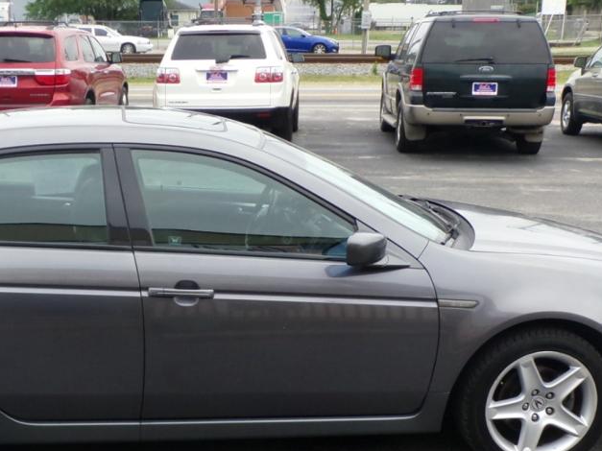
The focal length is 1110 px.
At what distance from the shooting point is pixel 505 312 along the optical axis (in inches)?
183

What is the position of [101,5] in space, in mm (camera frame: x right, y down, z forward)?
(-14287, -15692, 79971)

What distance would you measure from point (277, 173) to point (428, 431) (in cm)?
128

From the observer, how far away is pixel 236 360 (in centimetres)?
447

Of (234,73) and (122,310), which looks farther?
(234,73)

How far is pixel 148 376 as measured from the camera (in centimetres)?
444

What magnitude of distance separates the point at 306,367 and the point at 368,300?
1.21ft

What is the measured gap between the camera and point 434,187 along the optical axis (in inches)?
515

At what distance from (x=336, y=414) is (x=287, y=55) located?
13273 mm

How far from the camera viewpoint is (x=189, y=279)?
4427 mm

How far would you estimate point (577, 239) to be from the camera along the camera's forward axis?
5315 mm

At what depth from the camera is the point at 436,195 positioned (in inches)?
493

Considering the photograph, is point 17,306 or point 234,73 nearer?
point 17,306

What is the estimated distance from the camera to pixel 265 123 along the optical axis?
1537cm

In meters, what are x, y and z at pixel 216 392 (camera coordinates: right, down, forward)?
(-0.34, 0.69, 4.51)

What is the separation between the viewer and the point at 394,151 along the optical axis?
16.6 metres

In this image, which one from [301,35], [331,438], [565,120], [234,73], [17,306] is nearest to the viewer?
[17,306]

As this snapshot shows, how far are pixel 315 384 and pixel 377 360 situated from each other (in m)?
0.27

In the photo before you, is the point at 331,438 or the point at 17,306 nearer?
the point at 17,306

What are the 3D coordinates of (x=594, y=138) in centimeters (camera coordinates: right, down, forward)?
(465, -135, 1850)

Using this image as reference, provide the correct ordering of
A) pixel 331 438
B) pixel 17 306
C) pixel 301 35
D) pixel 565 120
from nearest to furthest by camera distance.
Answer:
pixel 17 306, pixel 331 438, pixel 565 120, pixel 301 35

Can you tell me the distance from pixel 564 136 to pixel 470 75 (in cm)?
427

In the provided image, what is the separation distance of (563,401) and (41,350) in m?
2.21
